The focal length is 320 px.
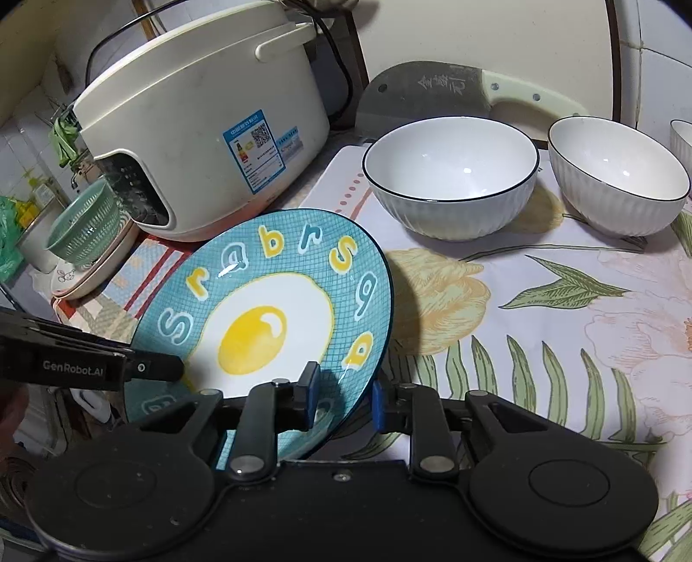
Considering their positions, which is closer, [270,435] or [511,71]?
[270,435]

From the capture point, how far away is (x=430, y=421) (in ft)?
0.244

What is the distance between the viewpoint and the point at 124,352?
15.2 cm

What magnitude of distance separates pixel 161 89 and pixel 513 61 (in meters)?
0.298

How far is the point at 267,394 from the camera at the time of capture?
8.9cm

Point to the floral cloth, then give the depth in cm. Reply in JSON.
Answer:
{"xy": [540, 328], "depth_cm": 15.4}

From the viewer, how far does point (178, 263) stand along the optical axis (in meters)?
0.309

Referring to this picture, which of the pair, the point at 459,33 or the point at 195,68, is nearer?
the point at 195,68

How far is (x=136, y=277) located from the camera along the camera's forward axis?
32.0cm

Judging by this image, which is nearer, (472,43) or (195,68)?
(195,68)

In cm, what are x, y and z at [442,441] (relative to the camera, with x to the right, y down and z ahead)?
(2.3, 3.2, 6.5)

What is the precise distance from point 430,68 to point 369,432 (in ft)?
1.040

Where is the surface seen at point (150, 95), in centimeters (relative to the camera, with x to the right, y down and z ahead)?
(-14.0, -14.9, 17.0)

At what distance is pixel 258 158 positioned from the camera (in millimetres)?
256

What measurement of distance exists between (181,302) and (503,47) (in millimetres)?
364

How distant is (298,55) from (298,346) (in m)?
0.275

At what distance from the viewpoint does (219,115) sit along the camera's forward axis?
0.211m

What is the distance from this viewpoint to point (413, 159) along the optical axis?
0.737 ft
